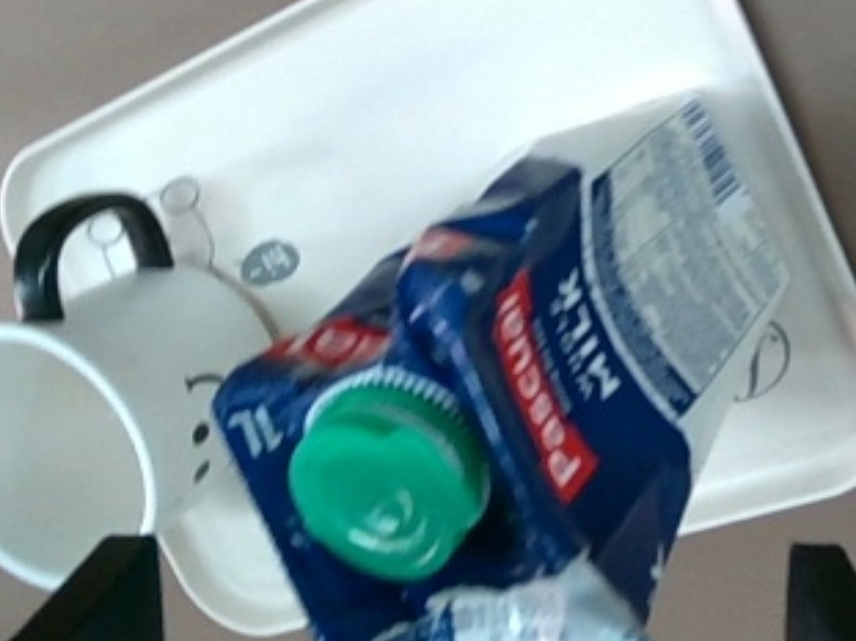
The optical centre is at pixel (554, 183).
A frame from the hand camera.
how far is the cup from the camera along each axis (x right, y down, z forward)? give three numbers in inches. (-7.3, 3.4, 15.8)
